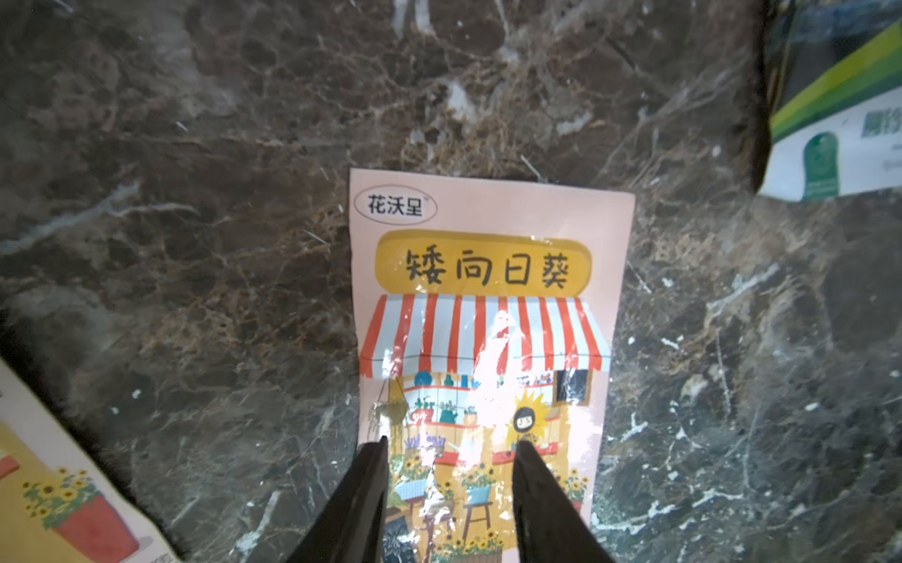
### how far forward along the approach axis is the outer pink packet @ <486, 264> relative to the finger tips
[centimeters] Tell me briefly.
5.2 cm or so.

### left/right + up/down from the tool axis to the outer pink packet @ <486, 264>
[centimeters] Tell me briefly.
I'd say 1.6 cm to the right and 3.7 cm up.

